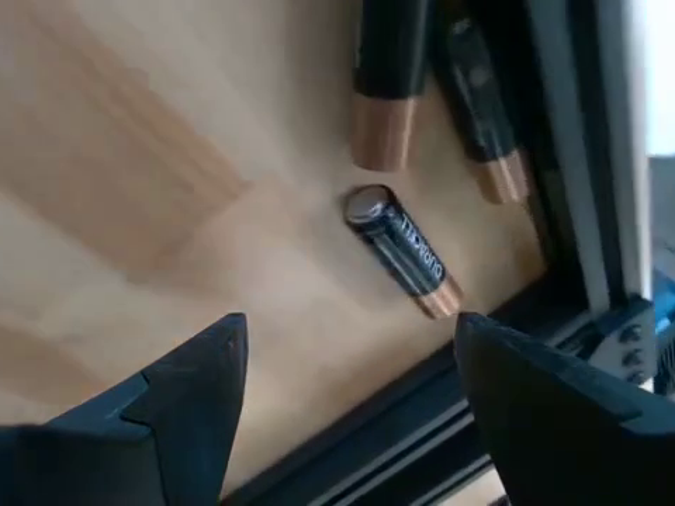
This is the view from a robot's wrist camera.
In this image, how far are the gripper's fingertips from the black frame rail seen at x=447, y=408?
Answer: The distance separating the black frame rail seen at x=447, y=408 from the fingertips is 7.0 centimetres.
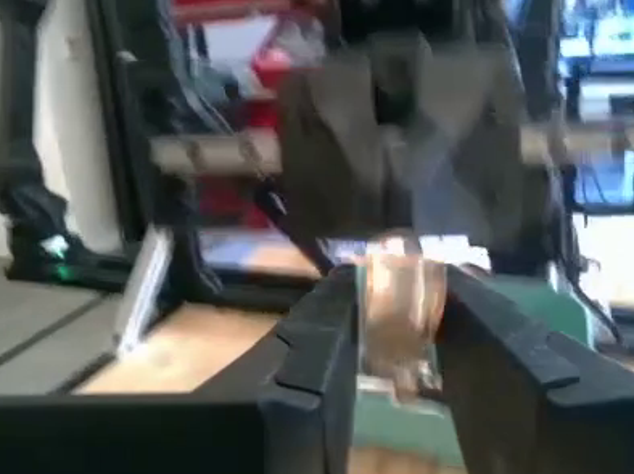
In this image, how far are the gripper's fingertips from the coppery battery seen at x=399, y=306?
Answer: The distance separating the coppery battery seen at x=399, y=306 from the fingertips is 1.6 centimetres.
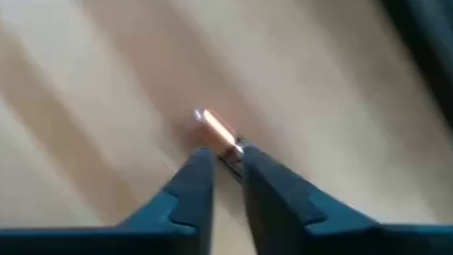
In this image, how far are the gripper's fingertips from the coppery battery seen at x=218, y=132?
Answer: The distance separating the coppery battery seen at x=218, y=132 from the fingertips is 2.2 centimetres.
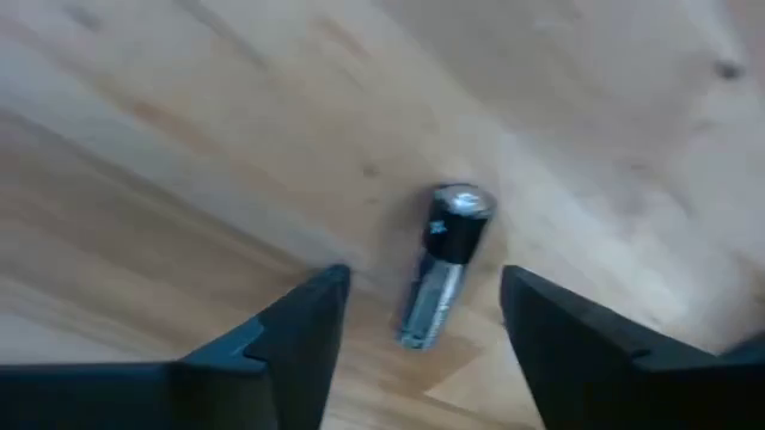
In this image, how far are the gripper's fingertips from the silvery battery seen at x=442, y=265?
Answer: The distance separating the silvery battery seen at x=442, y=265 from the fingertips is 1.6 centimetres.
